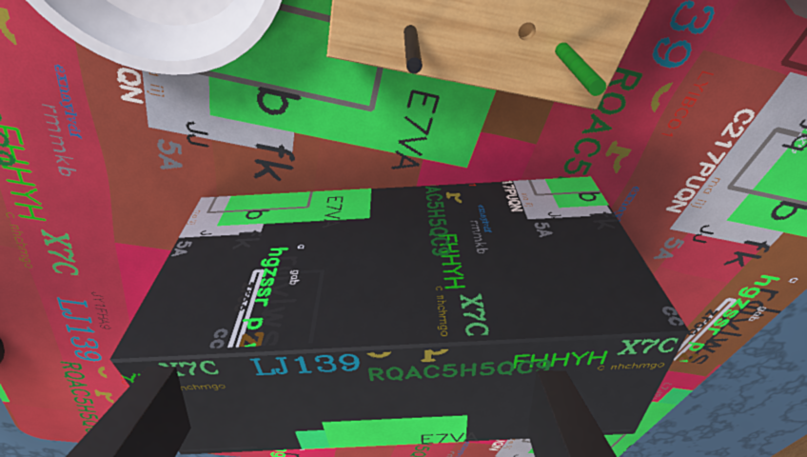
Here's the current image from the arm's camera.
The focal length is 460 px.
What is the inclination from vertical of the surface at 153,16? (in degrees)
89
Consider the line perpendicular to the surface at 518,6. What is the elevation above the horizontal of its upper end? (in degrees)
90
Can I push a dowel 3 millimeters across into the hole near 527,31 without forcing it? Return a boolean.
True
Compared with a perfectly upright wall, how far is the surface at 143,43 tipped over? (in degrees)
37
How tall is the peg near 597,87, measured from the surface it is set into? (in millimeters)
31
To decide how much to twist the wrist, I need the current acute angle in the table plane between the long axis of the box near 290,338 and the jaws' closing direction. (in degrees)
3
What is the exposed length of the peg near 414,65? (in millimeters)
30
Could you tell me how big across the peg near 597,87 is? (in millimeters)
4
